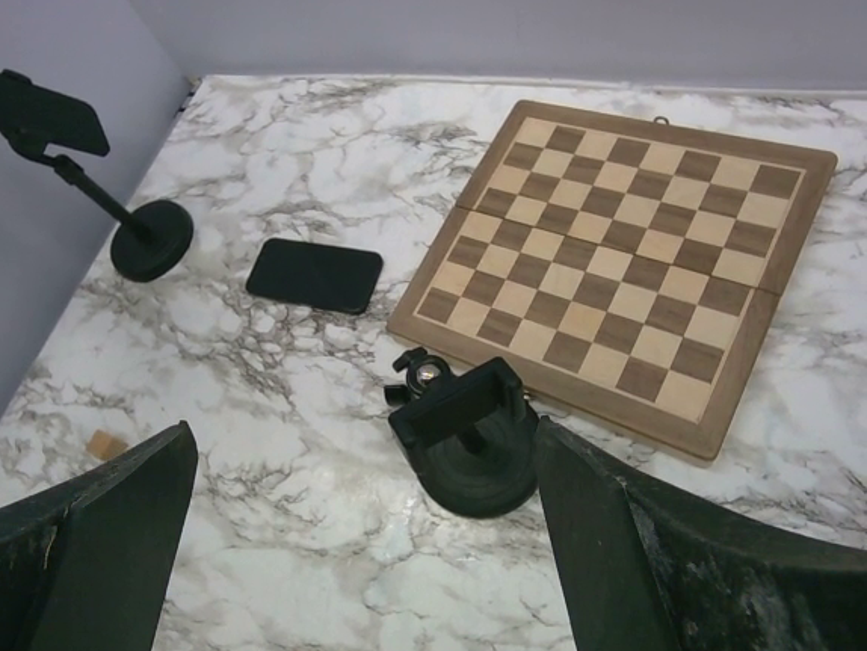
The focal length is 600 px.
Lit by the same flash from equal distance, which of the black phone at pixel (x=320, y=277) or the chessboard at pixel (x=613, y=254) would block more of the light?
the chessboard
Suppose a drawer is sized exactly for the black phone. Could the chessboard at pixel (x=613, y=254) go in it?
no
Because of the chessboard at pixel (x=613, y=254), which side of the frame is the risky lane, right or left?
right
